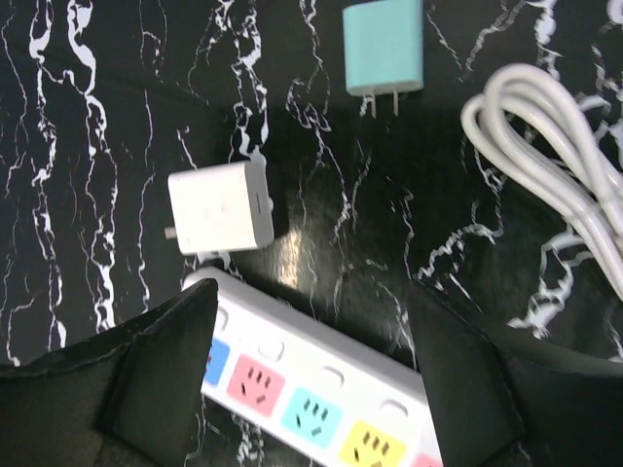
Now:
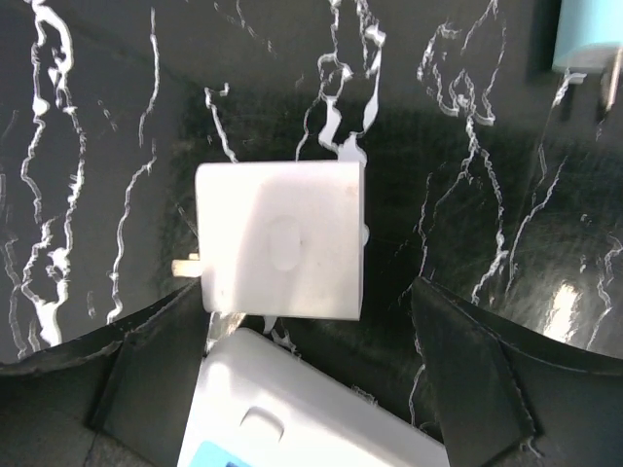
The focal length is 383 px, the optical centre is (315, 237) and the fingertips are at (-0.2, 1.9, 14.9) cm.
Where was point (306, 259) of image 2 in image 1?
[226, 218]
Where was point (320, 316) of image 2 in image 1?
[240, 248]
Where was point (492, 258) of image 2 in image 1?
[341, 209]
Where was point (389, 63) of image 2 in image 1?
[270, 103]
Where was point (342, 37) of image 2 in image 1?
[244, 92]
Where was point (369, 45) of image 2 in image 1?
[259, 95]
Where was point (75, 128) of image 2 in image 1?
[111, 161]
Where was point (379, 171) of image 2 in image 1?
[274, 165]
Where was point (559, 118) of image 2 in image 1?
[366, 122]
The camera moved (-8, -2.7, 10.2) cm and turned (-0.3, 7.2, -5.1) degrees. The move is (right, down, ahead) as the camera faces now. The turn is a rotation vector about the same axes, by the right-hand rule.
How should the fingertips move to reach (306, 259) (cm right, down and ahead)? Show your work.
Match in image 1: (226, 218)
Lens distortion: small
Corrected for the turn = (226, 218) rotated by (0.3, -7.2, 5.1) degrees = (176, 205)
Parallax in x = 176 - 306 = -130 px
Pixels from centre = 176 - 315 = -139 px
Depth = (focal length * move right - pixels from centre * move ahead) / parallax = (383 * (-8) - (-139) * 10.2) / (-130) = (-3064 - (-1417.8)) / (-130) = -1646.2 / (-130) = 12.7 cm
Right of the camera = (x - centre x) * depth / focal length = (306 - 315) * 12.7 / 383 = -0.3 cm
Down from the camera = (y - centre y) * depth / focal length = (259 - 237) * 12.7 / 383 = 0.7 cm
Offset = (right, down, depth) - fingertips = (-0.3, 0.7, 12.7) - (-0.2, 1.9, 14.9) = (-0.1, -1.2, -2.2) cm
Between the fingers? no
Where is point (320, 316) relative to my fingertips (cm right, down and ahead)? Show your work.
Match in image 1: (240, 248)
Lens distortion: small
Corrected for the turn = (240, 248) rotated by (0.3, -7.2, 5.1) degrees = (188, 237)
Parallax in x = 188 - 320 = -132 px
Pixels from centre = 188 - 315 = -127 px
Depth = (focal length * move right - pixels from centre * move ahead) / parallax = (383 * (-8) - (-127) * 10.2) / (-132) = (-3064 - (-1295.4)) / (-132) = -1768.6 / (-132) = 13.4 cm
Right of the camera = (x - centre x) * depth / focal length = (320 - 315) * 13.4 / 383 = 0.2 cm
Down from the camera = (y - centre y) * depth / focal length = (316 - 237) * 13.4 / 383 = 2.8 cm
Offset = (right, down, depth) - fingertips = (0.2, 2.8, 13.4) - (-0.2, 1.9, 14.9) = (0.4, 0.9, -1.5) cm
Between the fingers? yes
